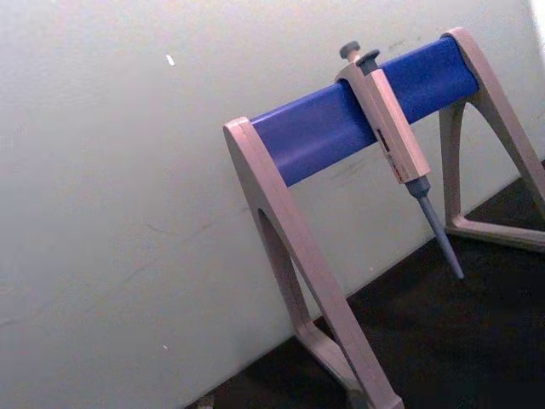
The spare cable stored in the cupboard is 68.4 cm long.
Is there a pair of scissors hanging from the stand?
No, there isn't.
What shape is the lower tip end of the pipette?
It is long, thin and tapered.
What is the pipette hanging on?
The stand's blue crossbar
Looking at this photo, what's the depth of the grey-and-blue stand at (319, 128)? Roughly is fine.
32 cm from the camera.
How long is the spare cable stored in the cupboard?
The spare cable is 68.4 cm long.
